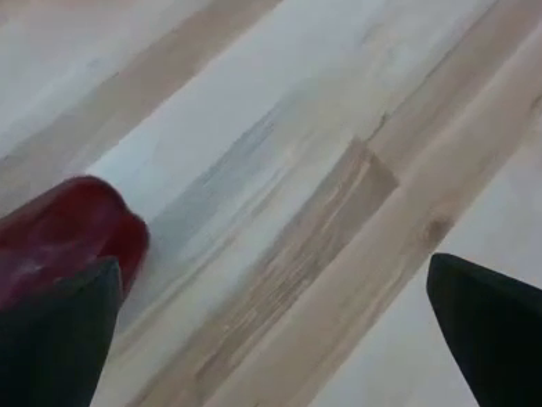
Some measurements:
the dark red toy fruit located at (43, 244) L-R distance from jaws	Left: 8.6 centimetres.
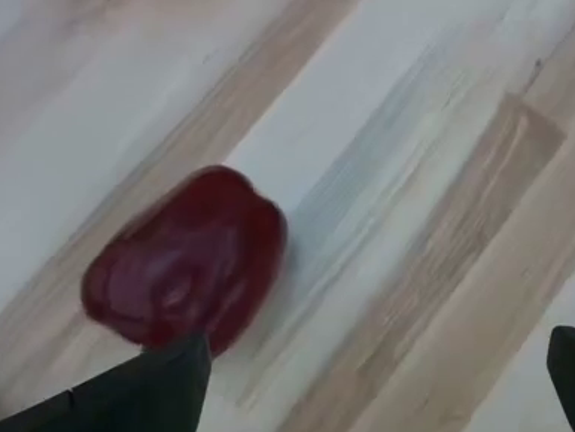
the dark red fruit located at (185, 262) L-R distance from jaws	Left: 6.7 centimetres.
